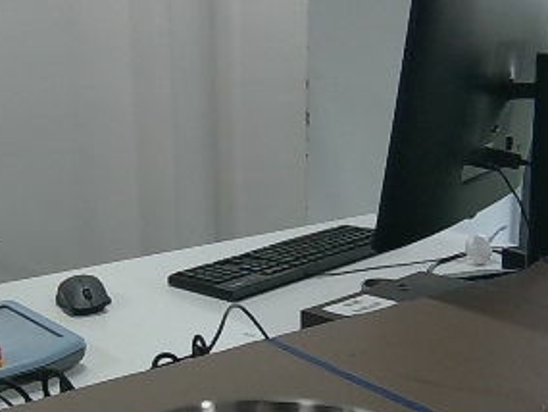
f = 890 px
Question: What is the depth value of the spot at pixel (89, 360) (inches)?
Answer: That's 41.0 inches.

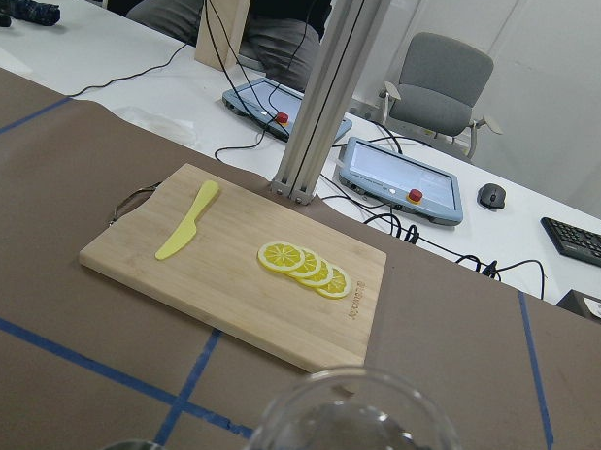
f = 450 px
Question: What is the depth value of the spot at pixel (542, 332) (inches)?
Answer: That's 25.9 inches.

